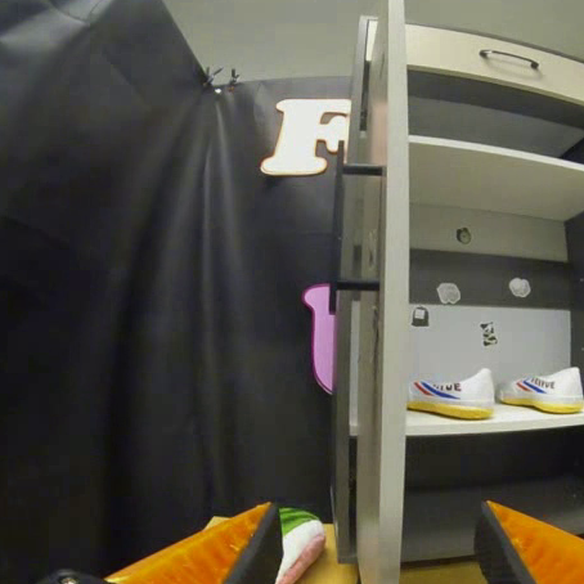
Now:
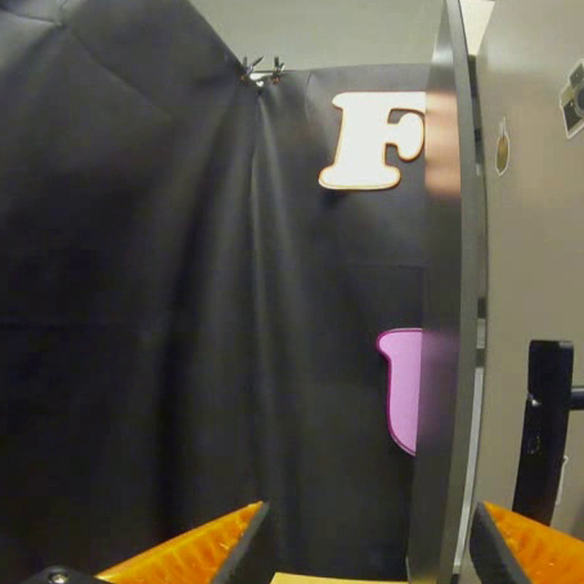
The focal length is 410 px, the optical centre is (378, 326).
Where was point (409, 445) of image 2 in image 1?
[328, 386]
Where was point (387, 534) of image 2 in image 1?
[317, 482]
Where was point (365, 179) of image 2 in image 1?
[298, 167]
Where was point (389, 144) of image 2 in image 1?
[319, 140]
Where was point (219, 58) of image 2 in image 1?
[189, 67]
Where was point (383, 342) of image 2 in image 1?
[308, 296]
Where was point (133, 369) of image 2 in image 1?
[101, 294]
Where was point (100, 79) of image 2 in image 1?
[107, 70]
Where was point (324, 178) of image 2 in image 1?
[265, 166]
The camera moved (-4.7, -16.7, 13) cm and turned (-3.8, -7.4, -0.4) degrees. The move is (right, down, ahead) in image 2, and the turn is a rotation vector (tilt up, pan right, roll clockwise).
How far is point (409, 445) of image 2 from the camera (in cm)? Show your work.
Same point in image 1: (328, 386)
Lens distortion: too large to triangulate
Depth by eye ≈ 74.8 cm
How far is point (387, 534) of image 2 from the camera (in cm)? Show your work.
Same point in image 1: (317, 482)
Lens distortion: too large to triangulate
Depth by eye ≈ 79.4 cm
